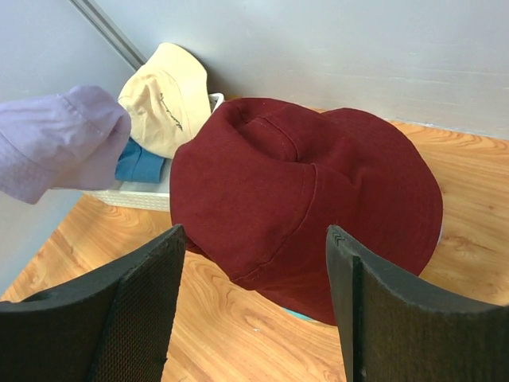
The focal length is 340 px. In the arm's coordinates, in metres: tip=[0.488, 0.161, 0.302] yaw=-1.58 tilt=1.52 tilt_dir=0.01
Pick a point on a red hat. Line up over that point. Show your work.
Red hat: at (286, 170)
Where the gripper would land: (376, 357)
Gap right in the image ~ 0.000 m
Gap up in the image ~ 0.066 m
Image right, in the arm's axes = (cos(yaw), sin(yaw)) = (cos(-1.58), sin(-1.58)) = (-0.009, -1.000)
Image up, in the arm's axes = (-sin(yaw), cos(yaw)) = (1.000, -0.009)
Move = gap right * image right + gap up * image up = 0.000 * (-0.009, -1.000) + 0.066 * (1.000, -0.009) = (0.066, -0.001) m
Goal = tip + move = (0.488, 0.161) + (0.066, -0.001) = (0.554, 0.160) m
Distance to move = sqrt(0.066**2 + (-0.001)**2) = 0.066 m
Already lined up (within 0.02 m)? 0.066 >= 0.02, so no
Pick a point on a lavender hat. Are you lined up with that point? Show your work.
Lavender hat: at (40, 143)
Where the gripper would land: (376, 357)
Gap right in the image ~ -0.318 m
Gap up in the image ~ 0.218 m
Image right, in the arm's axes = (cos(yaw), sin(yaw)) = (cos(-1.58), sin(-1.58)) = (-0.009, -1.000)
Image up, in the arm's axes = (-sin(yaw), cos(yaw)) = (1.000, -0.009)
Move = gap right * image right + gap up * image up = -0.318 * (-0.009, -1.000) + 0.218 * (1.000, -0.009) = (0.221, 0.316) m
Goal = tip + move = (0.488, 0.161) + (0.221, 0.316) = (0.709, 0.477) m
Distance to move = sqrt(0.221**2 + 0.316**2) = 0.386 m
Lined up (within 0.02 m)? 0.386 >= 0.02, so no
